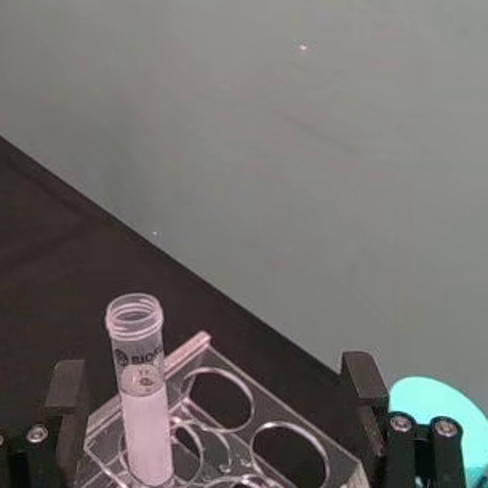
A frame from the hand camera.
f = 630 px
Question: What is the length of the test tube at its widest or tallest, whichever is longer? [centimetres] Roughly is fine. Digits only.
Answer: 7

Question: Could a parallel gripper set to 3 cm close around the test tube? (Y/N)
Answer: Y.

